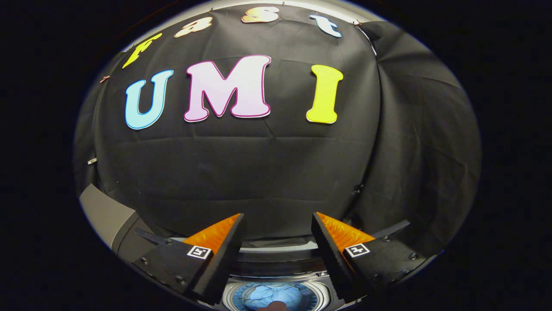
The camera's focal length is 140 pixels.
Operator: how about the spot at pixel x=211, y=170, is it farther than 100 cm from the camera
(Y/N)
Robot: N
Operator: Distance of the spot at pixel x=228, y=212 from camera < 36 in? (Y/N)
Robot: Y
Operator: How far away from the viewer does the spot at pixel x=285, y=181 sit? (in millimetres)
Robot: Somewhere near 598 mm.
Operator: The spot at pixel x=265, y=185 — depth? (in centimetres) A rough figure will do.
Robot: Roughly 59 cm.
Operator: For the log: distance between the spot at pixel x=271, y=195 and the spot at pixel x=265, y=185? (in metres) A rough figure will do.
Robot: Straight line: 0.07 m.
